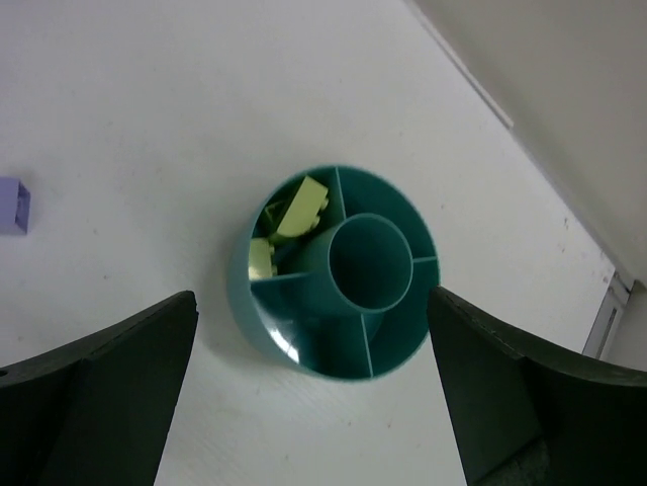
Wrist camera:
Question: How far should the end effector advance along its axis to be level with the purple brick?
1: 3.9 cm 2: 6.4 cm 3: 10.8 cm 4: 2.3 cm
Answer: 3

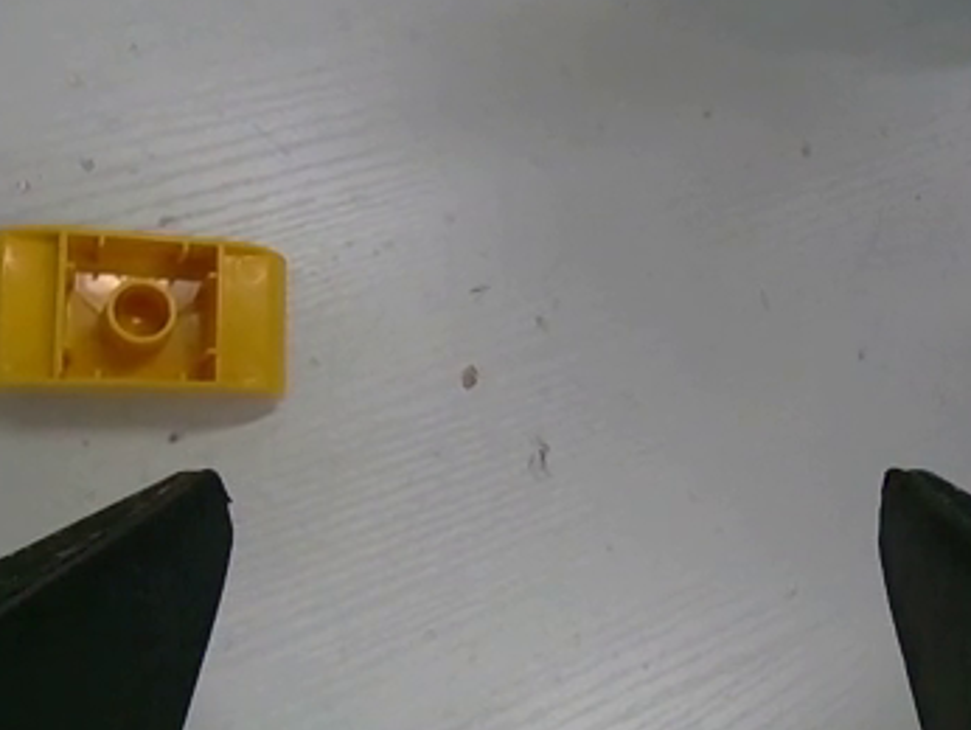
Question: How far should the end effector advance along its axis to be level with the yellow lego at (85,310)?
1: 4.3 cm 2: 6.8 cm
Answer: 2

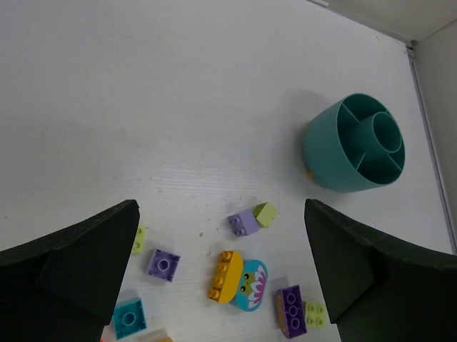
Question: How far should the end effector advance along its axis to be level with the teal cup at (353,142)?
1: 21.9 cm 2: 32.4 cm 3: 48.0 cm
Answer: 1

